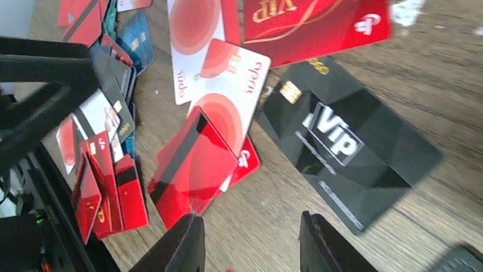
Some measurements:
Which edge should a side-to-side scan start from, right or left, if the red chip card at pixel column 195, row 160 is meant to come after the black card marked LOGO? Right
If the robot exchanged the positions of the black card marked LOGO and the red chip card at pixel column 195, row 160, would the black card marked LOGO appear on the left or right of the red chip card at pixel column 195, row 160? Left
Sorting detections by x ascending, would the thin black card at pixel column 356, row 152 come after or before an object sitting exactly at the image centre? After
